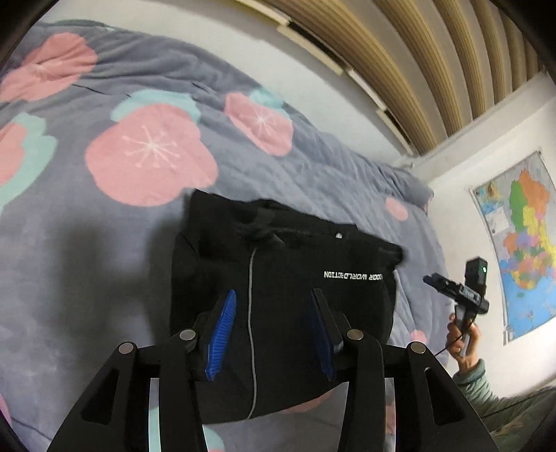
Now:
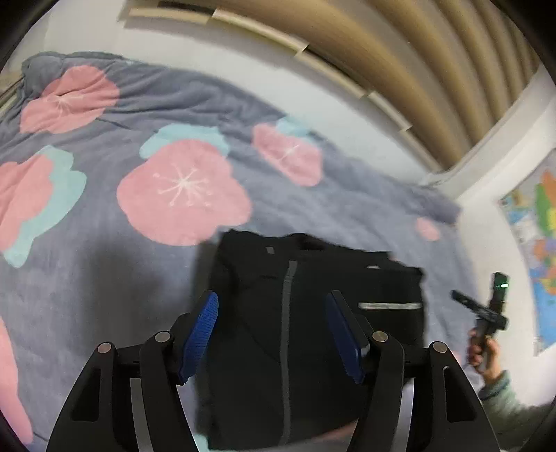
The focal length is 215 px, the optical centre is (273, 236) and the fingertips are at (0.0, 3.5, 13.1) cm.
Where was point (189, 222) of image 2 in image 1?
[155, 183]
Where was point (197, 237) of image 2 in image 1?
[161, 198]
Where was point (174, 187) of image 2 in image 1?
[142, 149]
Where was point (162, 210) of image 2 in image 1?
[128, 171]
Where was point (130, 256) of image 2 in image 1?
[95, 218]
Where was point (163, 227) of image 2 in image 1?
[128, 187]
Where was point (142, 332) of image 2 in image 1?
[104, 298]
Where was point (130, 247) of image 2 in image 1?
[95, 209]
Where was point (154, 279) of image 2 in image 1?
[117, 241]
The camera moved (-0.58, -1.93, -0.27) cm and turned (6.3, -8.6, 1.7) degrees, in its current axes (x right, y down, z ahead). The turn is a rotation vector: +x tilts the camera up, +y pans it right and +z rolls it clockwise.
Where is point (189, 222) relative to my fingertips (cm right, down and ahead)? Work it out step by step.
Match in image 1: (155, 183)
Lens distortion: too large to triangulate
Depth ≈ 30.7 cm
Right of the camera ≈ -12.7 cm
Down from the camera ≈ -2.2 cm
Offset = (right, down, depth) − fingertips = (-12.7, -2.2, 30.7) − (0.0, 3.5, 13.1) = (-12.7, -5.7, 17.6) cm
Is that point where the fingertips would close? no
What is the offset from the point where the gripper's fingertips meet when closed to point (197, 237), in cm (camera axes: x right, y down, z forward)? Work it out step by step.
Match in image 1: (161, 198)
Lens distortion: too large to triangulate
Depth ≈ 30.3 cm
Right of the camera ≈ -11.3 cm
Down from the camera ≈ 0.2 cm
Offset = (right, down, depth) − fingertips = (-11.3, 0.2, 30.3) − (0.0, 3.5, 13.1) = (-11.3, -3.3, 17.2) cm
Is that point where the fingertips would close? no
